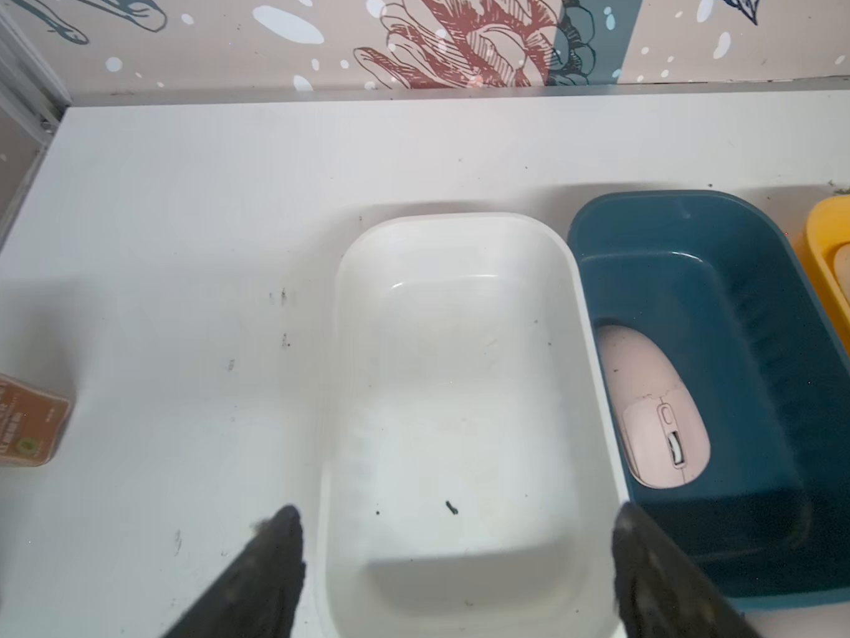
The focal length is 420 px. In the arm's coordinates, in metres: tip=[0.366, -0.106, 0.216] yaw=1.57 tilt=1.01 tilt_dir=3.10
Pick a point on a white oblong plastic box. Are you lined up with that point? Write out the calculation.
White oblong plastic box: at (473, 481)
Spot straight below the gripper: (438, 541)
Gap right in the image: about 0.023 m
Gap up in the image: about 0.033 m
Image right, in the arm's axes = (cos(yaw), sin(yaw)) = (cos(1.57), sin(1.57)) = (0.001, 1.000)
Image up, in the arm's axes = (-sin(yaw), cos(yaw)) = (-1.000, 0.001)
Move = gap right * image right + gap up * image up = 0.023 * (0.001, 1.000) + 0.033 * (-1.000, 0.001) = (-0.033, 0.023) m
New position = tip + move = (0.366, -0.106) + (-0.033, 0.023) = (0.333, -0.083) m
Length of the move = sqrt((-0.033)^2 + 0.023^2) = 0.040 m
Lined up (within 0.02 m)? 0.040 >= 0.02, so no
